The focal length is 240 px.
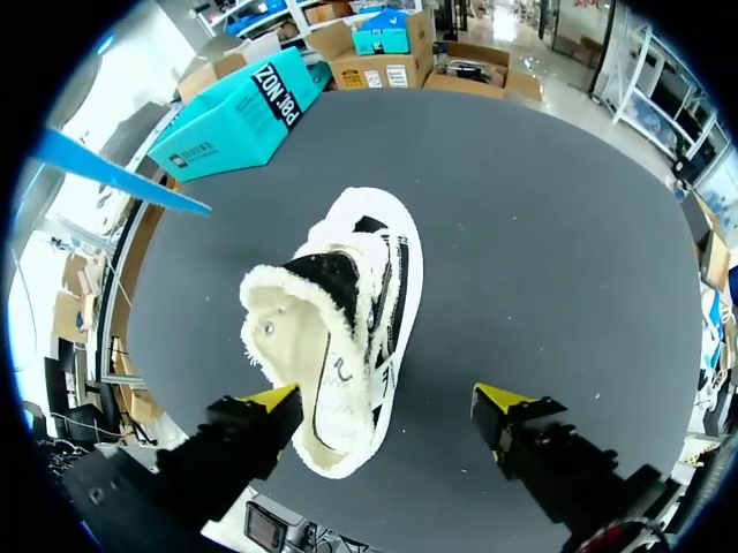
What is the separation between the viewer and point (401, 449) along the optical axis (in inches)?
7.63

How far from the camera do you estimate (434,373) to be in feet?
0.683

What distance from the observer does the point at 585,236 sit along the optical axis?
0.210 meters

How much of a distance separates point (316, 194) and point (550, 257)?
0.291 metres

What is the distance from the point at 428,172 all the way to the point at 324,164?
0.148m

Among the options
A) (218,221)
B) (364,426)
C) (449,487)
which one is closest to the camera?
(364,426)

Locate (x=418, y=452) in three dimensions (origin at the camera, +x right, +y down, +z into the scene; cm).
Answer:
(3.1, 14.7, 19.0)

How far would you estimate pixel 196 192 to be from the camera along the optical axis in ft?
1.212

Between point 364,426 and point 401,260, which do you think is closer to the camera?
point 364,426

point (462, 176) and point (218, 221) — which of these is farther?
point (218, 221)

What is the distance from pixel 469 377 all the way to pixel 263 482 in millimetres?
274

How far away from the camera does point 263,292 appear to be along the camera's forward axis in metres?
0.115

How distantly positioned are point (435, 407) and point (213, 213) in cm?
44.1

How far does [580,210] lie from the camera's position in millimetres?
219

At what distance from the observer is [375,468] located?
19.2 centimetres

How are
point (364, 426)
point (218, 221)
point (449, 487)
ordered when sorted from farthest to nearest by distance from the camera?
point (218, 221), point (449, 487), point (364, 426)

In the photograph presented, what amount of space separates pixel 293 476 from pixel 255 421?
22.5 cm

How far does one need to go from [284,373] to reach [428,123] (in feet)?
1.208

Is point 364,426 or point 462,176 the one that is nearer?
point 364,426

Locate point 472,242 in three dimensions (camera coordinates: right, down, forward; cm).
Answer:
(9.0, -5.3, 23.3)

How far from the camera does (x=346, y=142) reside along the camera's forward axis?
308mm

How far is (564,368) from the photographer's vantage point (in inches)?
7.21

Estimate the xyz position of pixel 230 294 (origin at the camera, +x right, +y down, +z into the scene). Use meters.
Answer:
(-0.204, -0.001, 0.274)
